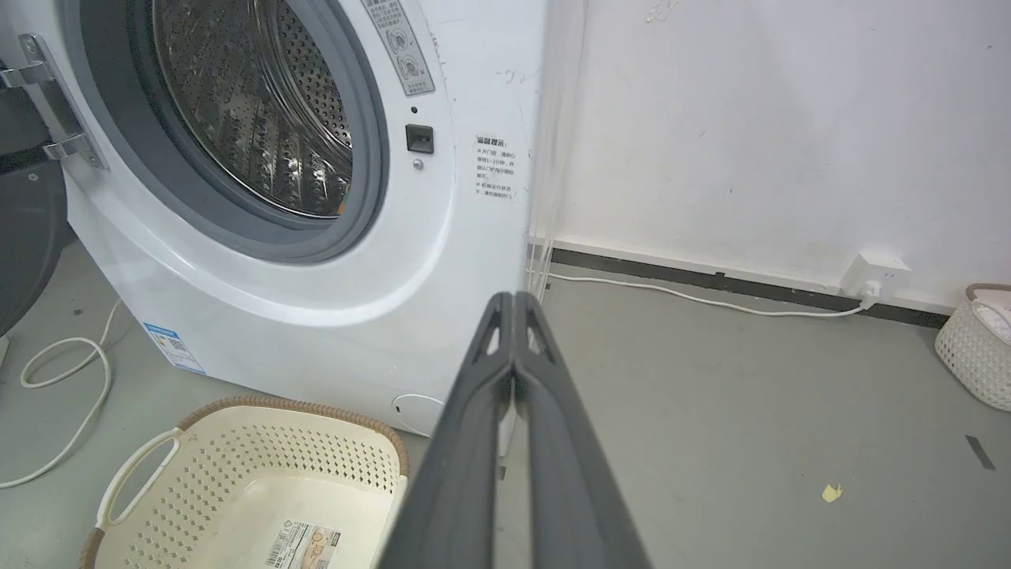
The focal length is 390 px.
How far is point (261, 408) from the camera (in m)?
0.491
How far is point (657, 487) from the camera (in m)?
0.571
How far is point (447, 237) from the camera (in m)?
0.344
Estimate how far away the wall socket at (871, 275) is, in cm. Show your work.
True size ≈ 11.9 cm
Opposite edges: (846, 271), (906, 282)
Size in the image = √((906 − 846)² + (282 − 271)²) = 61 px
Depth = focal length × true size / size in the image = 390 × 11.9 / 61 = 76.1 cm
